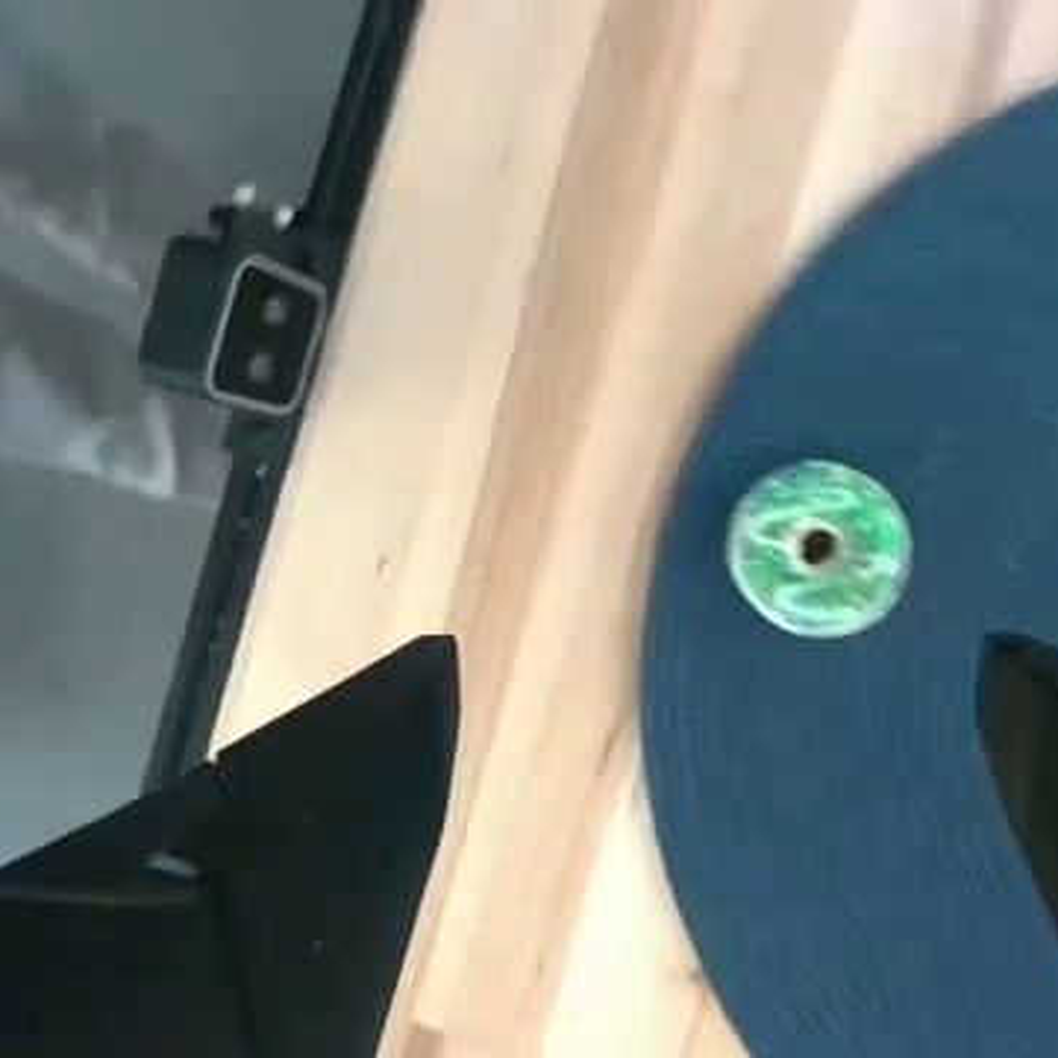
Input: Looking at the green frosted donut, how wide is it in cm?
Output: The estimated width of the green frosted donut is 5.2 cm.
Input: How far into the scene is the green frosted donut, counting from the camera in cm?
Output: Looking through the camera, the green frosted donut is about 27.8 cm away.
